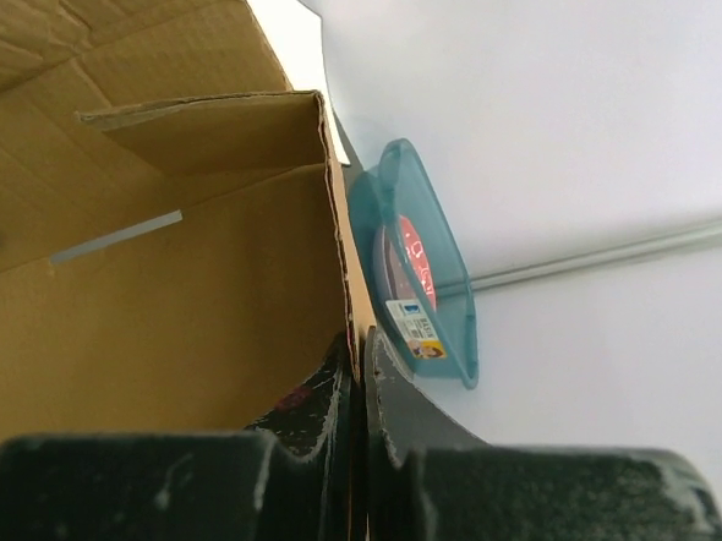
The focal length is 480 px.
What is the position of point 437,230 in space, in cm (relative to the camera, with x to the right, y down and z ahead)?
(12.9, -6.7, 80.7)

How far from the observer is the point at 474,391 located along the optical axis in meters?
0.736

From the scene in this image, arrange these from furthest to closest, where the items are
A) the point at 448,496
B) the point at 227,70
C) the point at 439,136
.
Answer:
the point at 439,136, the point at 227,70, the point at 448,496

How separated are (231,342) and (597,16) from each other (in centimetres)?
62.3

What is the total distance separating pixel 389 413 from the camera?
84 mm

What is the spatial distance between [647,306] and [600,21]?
1.346ft

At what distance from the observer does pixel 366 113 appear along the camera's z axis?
71.2 centimetres

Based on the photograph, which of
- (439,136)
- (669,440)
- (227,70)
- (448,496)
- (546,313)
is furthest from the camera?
(546,313)

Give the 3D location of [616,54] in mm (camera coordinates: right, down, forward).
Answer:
(329, -278, 606)

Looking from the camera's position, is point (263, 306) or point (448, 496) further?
point (263, 306)

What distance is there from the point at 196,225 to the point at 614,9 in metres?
0.609

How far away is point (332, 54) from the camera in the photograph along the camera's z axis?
0.661 metres

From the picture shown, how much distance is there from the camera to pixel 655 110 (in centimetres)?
64.5

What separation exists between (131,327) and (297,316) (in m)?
0.071

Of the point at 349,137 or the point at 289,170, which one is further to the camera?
the point at 349,137

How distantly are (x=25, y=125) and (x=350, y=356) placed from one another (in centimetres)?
13.2

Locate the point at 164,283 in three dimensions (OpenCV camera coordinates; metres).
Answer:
(-0.080, 0.005, 0.196)

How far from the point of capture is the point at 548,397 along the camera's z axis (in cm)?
67.6

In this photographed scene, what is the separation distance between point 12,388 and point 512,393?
2.104 ft

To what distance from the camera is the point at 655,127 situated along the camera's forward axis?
66.1 centimetres

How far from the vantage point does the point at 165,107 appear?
0.147 m

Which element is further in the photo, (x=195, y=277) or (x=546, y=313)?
(x=546, y=313)

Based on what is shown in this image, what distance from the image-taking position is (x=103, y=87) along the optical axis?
0.486 ft
